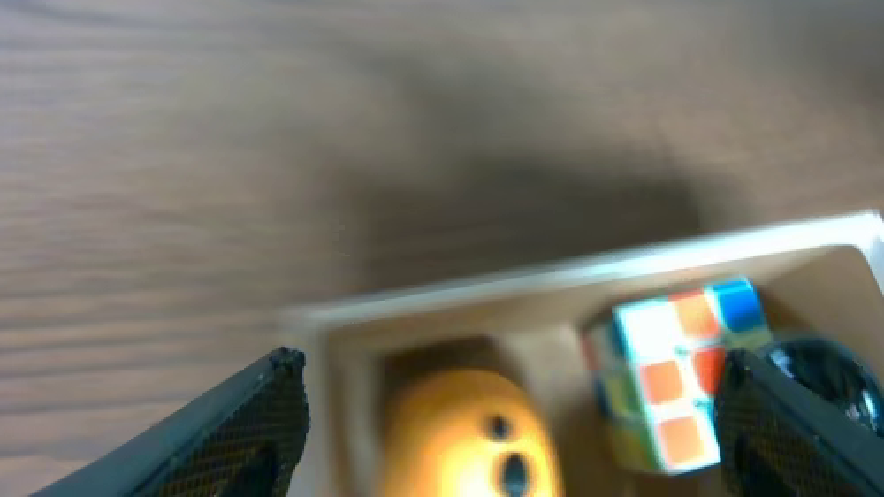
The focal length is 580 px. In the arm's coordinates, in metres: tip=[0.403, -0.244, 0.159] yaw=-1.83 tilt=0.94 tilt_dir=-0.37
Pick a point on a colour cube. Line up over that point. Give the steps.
Colour cube: pixel (662, 340)
Where the gripper would land: (450, 427)
Error right in the image ≈ 0.075 m
Error up in the image ≈ 0.030 m
Image right, in the arm's axes = (cos(yaw), sin(yaw)) = (cos(-1.83), sin(-1.83)) = (-0.256, -0.967)
Image up, in the arm's axes = (-sin(yaw), cos(yaw)) = (0.967, -0.256)
Move = error right * image right + error up * image up = 0.075 * (-0.256, -0.967) + 0.030 * (0.967, -0.256) = (0.010, -0.080) m
Target = tip + move = (0.403, -0.244) + (0.010, -0.080) = (0.413, -0.324) m
Distance to move = sqrt(0.010^2 + (-0.080)^2) = 0.081 m
Lined up before the move (within 0.02 m)? 0.081 >= 0.02, so no
